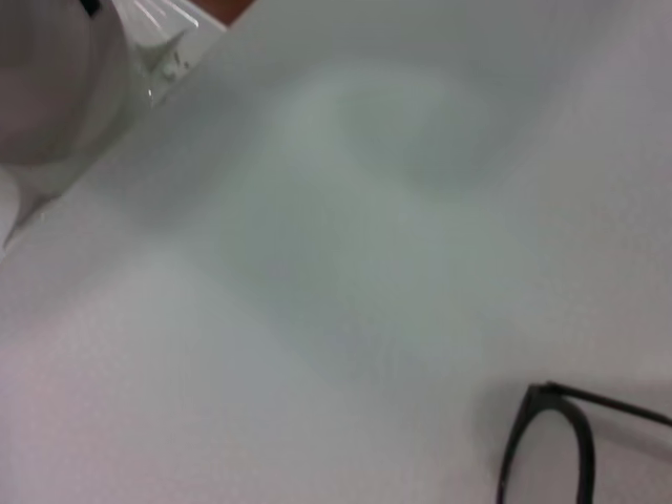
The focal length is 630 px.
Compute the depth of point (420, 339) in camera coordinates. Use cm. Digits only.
23.7

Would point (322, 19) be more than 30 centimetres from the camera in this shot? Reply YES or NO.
NO

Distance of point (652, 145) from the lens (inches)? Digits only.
9.8

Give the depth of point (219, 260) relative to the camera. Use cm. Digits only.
23.5

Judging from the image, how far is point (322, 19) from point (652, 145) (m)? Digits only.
0.137

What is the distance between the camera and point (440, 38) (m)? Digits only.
0.252

